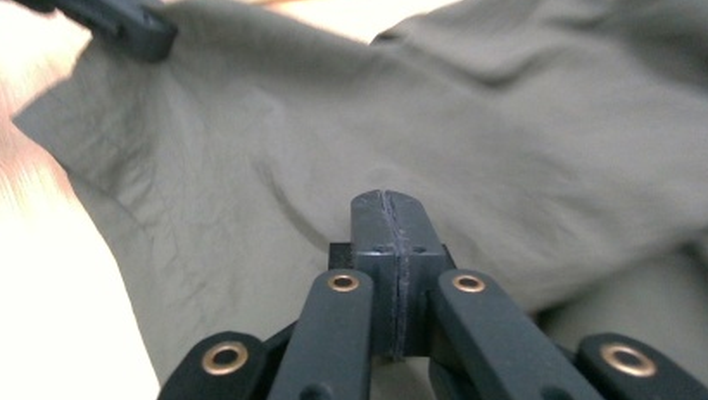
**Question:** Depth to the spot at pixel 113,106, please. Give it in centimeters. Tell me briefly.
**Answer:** The camera is 20.2 centimeters from the spot at pixel 113,106.

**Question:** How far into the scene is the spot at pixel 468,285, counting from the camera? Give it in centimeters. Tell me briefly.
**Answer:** Roughly 7.2 centimeters from the viewpoint.

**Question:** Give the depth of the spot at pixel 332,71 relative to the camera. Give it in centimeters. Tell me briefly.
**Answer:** Close to 21.3 centimeters.

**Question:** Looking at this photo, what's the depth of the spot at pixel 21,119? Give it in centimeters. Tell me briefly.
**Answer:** The camera is 19.7 centimeters from the spot at pixel 21,119.

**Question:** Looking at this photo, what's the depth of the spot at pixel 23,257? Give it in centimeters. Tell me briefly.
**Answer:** Estimated at 19.0 centimeters.

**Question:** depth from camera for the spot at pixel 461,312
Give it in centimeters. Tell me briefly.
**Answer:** Estimated at 6.1 centimeters.

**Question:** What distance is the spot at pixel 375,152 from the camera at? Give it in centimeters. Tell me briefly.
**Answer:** It's 19.8 centimeters away.

